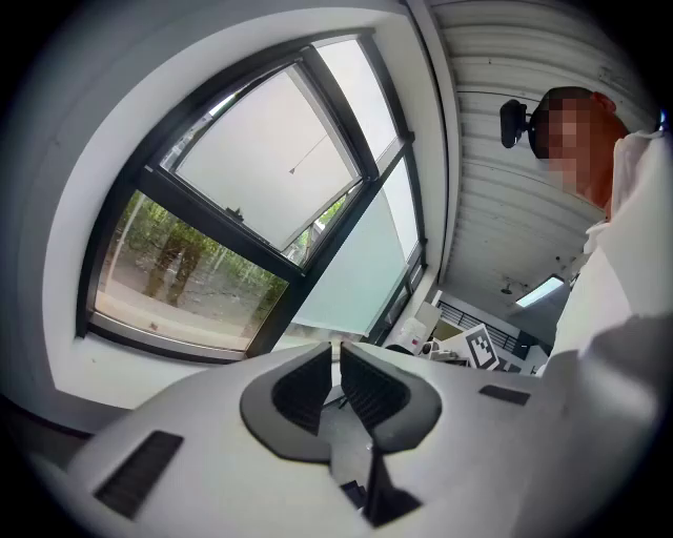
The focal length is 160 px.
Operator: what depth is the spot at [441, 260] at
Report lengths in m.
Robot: 2.711 m.
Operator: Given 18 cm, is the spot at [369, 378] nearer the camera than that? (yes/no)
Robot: Yes.
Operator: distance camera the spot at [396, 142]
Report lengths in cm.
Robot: 107.8 cm.
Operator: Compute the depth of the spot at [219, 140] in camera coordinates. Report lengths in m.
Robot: 0.528 m.
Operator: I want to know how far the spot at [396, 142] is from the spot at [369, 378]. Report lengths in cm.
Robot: 158.7 cm.
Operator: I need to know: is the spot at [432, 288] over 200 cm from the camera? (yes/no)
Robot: Yes.
